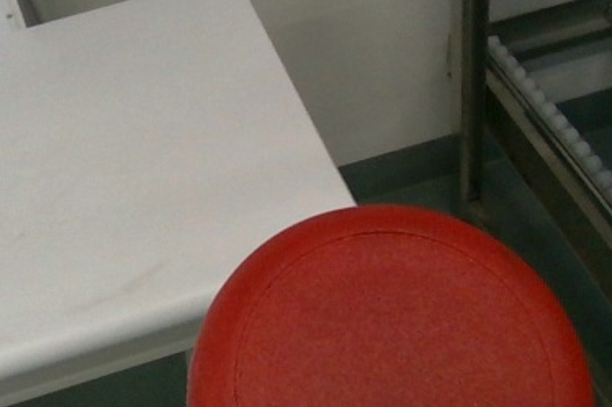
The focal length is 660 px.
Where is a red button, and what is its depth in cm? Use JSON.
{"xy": [393, 401], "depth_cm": 6.2}
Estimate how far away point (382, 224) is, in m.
0.07
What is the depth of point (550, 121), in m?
1.13
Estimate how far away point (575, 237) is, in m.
1.03
